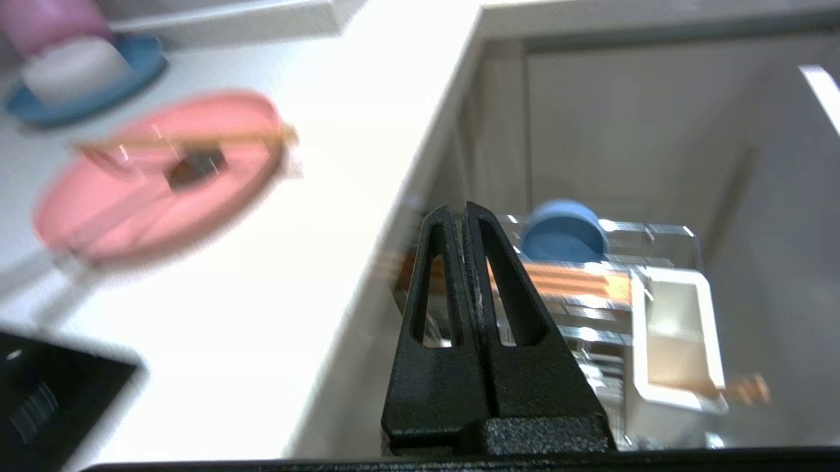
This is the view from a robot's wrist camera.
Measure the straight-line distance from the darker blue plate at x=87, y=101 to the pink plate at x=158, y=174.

It's about 29.0cm.

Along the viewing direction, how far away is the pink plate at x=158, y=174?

Maybe 34.8cm.

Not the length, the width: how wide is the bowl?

About 10.1cm across.

